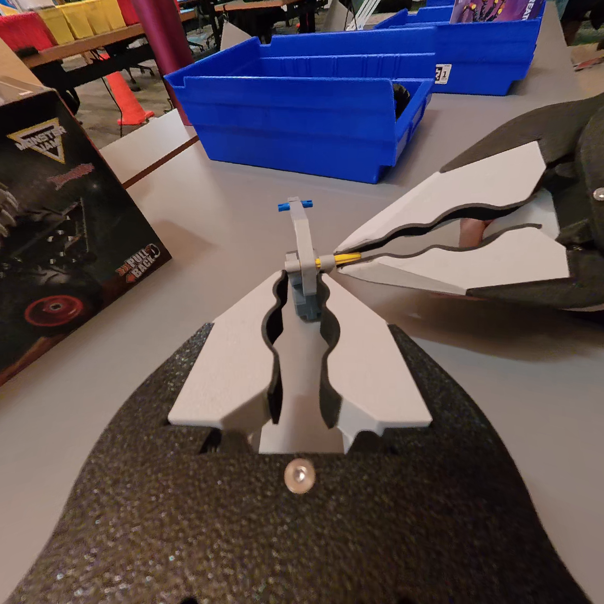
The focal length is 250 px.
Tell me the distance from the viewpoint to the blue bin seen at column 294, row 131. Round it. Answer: 12 inches.
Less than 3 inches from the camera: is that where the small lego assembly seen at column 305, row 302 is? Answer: Nope.
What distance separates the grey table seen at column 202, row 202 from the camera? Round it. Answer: 13 inches.
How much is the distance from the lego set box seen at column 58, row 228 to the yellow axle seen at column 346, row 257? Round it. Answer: 8 inches.
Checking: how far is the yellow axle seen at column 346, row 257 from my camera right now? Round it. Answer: 5 inches.
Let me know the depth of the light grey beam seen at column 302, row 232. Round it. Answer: 5 inches.
